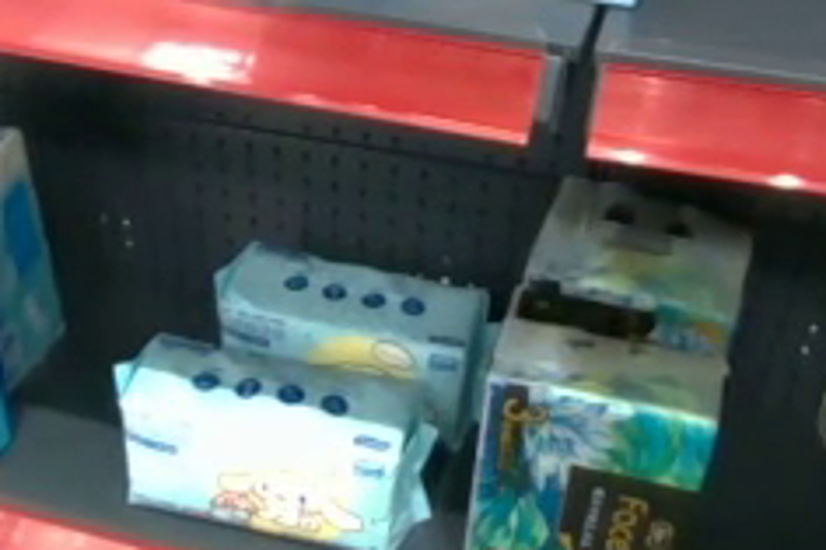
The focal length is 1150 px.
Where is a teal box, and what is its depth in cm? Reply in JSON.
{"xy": [281, 443], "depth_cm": 76.2}
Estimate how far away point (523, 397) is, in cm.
66.1
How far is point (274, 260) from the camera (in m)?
0.888
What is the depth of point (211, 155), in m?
0.882
